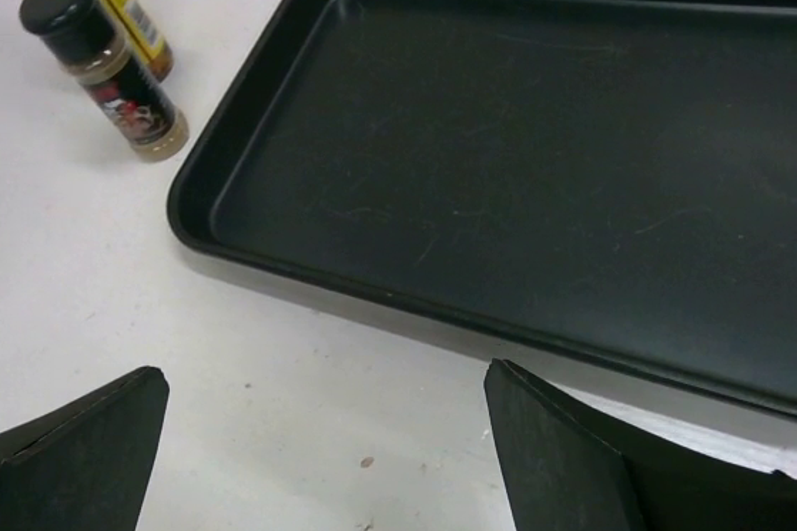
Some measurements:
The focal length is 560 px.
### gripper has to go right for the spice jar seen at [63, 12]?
No

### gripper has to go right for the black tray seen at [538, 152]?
Yes

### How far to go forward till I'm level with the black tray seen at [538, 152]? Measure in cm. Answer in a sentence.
In the pointing direction, the distance still to close between the jaws and the black tray seen at [538, 152] is 16 centimeters.

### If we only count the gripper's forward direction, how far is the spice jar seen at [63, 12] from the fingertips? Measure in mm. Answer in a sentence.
For the fingertips to be even with the spice jar seen at [63, 12], the arm must advance 201 millimeters.

